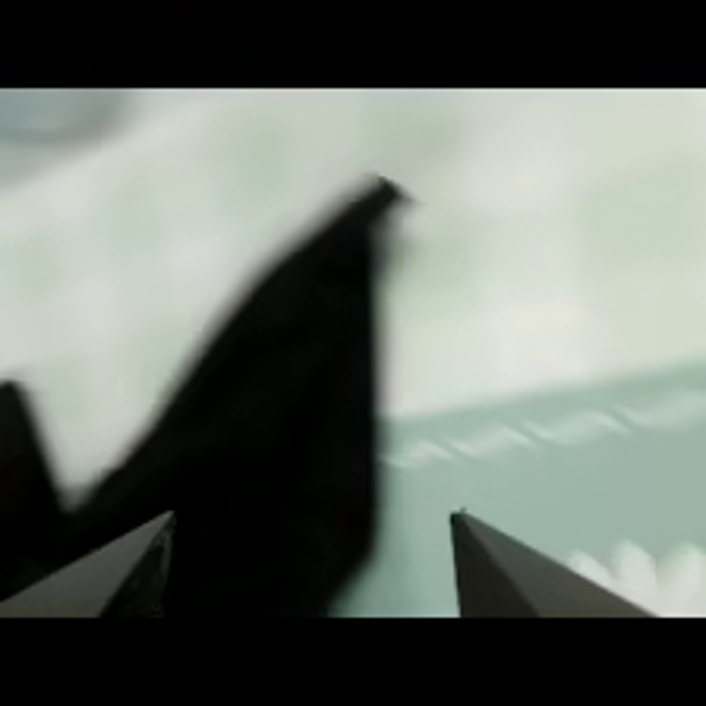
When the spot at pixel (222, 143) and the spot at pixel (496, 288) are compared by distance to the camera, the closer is the spot at pixel (496, 288).
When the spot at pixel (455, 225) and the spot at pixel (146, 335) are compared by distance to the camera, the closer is the spot at pixel (455, 225).
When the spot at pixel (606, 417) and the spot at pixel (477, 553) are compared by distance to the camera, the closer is the spot at pixel (477, 553).
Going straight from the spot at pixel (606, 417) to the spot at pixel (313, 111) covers 192 millimeters.
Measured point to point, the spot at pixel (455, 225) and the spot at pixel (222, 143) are 130 millimeters apart.
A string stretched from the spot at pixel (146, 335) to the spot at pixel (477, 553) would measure 279 millimeters.
